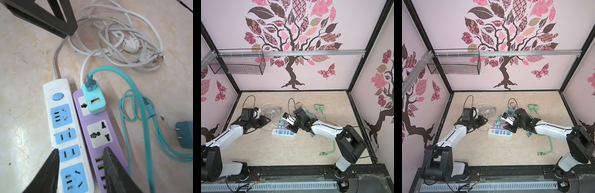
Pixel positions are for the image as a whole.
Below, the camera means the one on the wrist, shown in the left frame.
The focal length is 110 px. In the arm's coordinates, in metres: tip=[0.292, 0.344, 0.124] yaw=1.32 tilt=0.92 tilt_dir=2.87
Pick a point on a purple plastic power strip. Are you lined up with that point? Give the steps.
Purple plastic power strip: at (99, 133)
Going straight down, the gripper lands at: (78, 151)
Error right in the picture ≈ 0.033 m
Error up in the picture ≈ 0.023 m
Picture right, in the arm's axes = (cos(yaw), sin(yaw)) = (cos(1.32), sin(1.32)) = (0.248, 0.969)
Picture up, in the arm's axes = (-sin(yaw), cos(yaw)) = (-0.969, 0.248)
Move = error right × picture right + error up × picture up = 0.033 × (0.248, 0.969) + 0.023 × (-0.969, 0.248) = (-0.014, 0.038) m
New position = tip + move = (0.292, 0.344) + (-0.014, 0.038) = (0.278, 0.382) m
Length of the move = √((-0.014)² + 0.038²) = 0.040 m
Lined up (within 0.02 m)? 0.040 ≥ 0.02, so no
